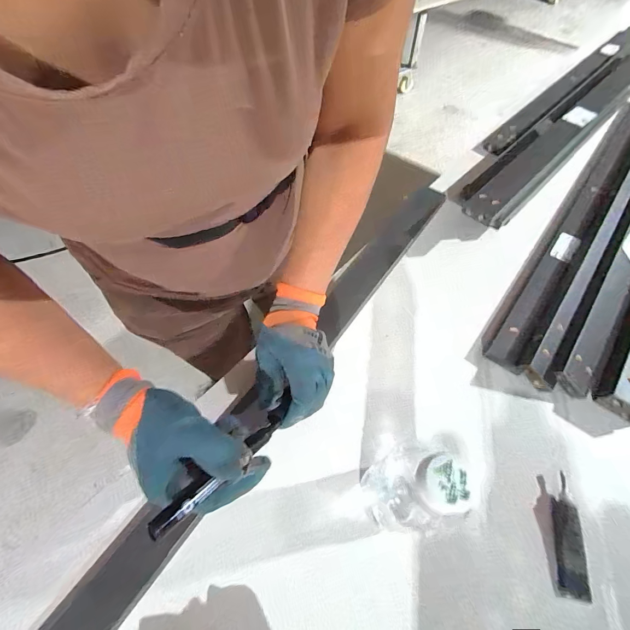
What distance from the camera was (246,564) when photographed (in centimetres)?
33.6

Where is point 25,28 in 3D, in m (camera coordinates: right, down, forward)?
(-0.132, -0.130, 0.147)

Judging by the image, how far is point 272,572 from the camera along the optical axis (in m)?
0.331

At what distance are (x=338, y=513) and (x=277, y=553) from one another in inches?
2.95

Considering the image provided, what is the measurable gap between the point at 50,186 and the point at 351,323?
37.2 cm

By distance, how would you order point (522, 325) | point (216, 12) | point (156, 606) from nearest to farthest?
point (216, 12), point (156, 606), point (522, 325)

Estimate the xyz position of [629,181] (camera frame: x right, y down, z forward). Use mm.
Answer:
(567, -240, 581)

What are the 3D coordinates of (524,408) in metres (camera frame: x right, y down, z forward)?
(0.270, 0.120, 0.415)

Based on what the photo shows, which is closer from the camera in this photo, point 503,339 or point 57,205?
point 57,205

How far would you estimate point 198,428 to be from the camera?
0.260m

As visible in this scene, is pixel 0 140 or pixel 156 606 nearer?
pixel 0 140

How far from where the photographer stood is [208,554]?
1.122 feet

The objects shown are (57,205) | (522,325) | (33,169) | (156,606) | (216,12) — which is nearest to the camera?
(216,12)

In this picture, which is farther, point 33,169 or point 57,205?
point 57,205

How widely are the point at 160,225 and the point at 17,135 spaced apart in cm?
12.8

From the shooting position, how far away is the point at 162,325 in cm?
52.9

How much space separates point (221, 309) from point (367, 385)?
9.55 inches

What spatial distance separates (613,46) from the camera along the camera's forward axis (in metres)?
0.884

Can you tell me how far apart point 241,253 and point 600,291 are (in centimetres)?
50.4

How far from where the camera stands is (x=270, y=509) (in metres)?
0.372

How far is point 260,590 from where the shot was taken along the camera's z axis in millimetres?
324

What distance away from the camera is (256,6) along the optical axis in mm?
163

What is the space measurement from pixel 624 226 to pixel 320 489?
0.634 metres
